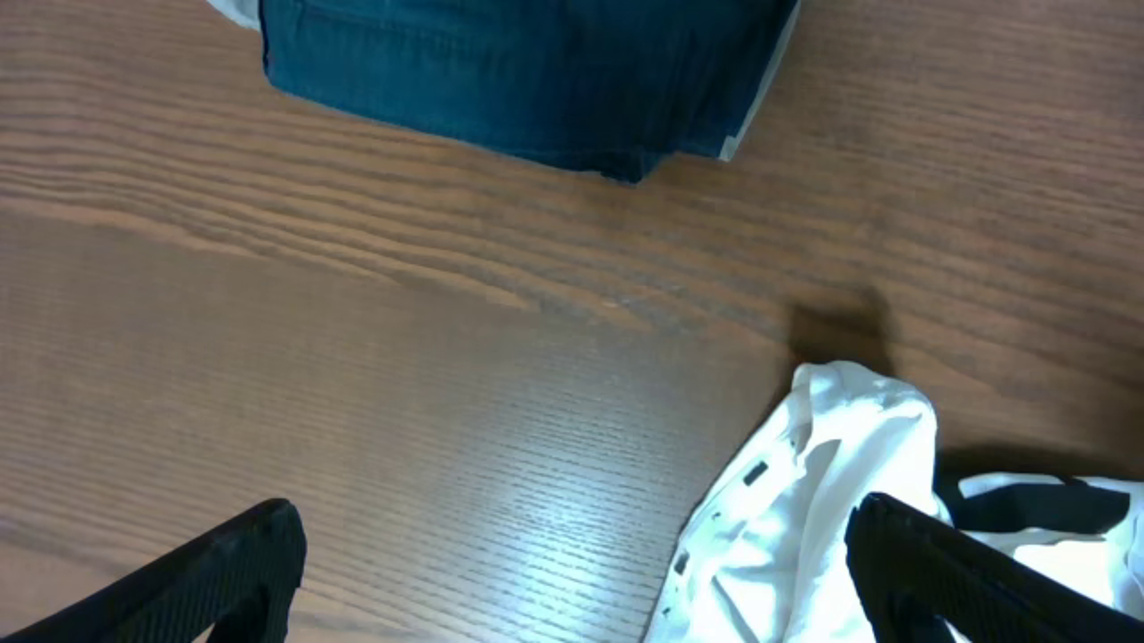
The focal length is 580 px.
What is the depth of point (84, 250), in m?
0.33
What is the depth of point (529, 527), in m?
0.30
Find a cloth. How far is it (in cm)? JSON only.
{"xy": [594, 86], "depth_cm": 22.8}
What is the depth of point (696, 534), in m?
0.28
